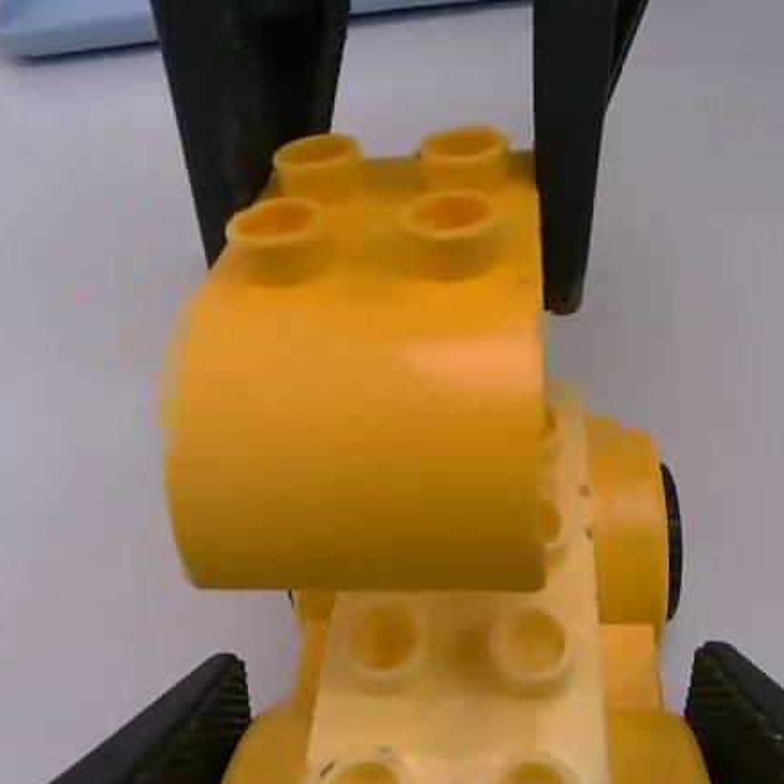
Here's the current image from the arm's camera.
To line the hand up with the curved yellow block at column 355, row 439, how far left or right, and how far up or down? Left: 0.9 cm / up: 4.8 cm.
